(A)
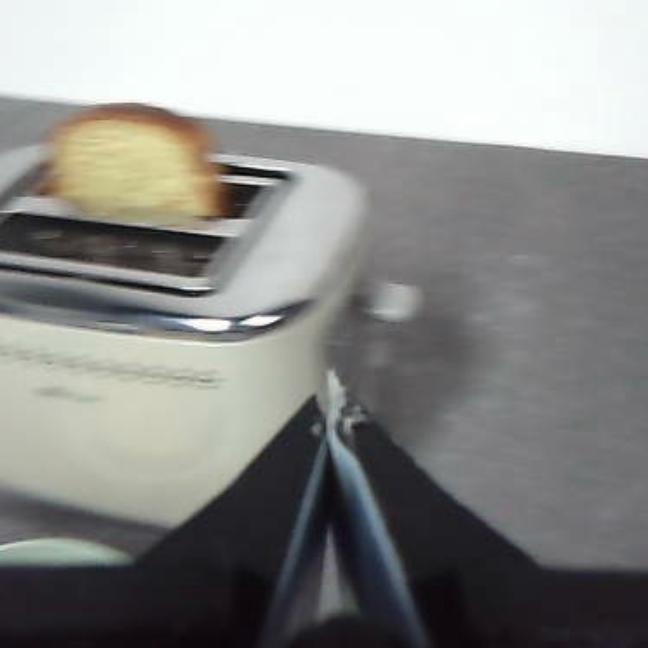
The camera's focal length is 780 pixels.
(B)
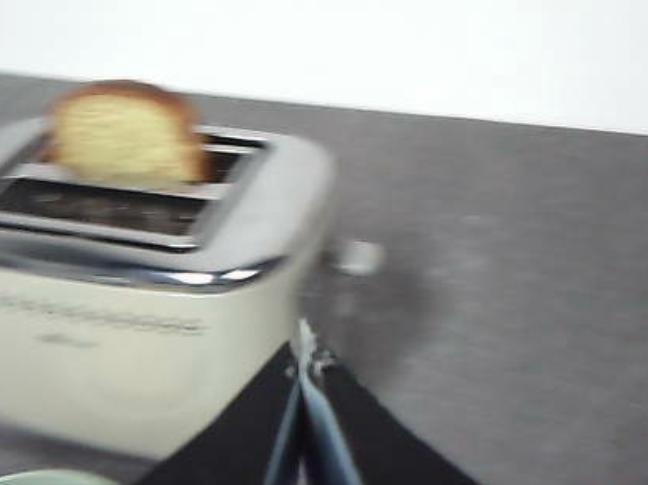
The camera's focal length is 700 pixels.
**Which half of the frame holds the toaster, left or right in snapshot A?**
left

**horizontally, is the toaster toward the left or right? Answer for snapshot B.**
left

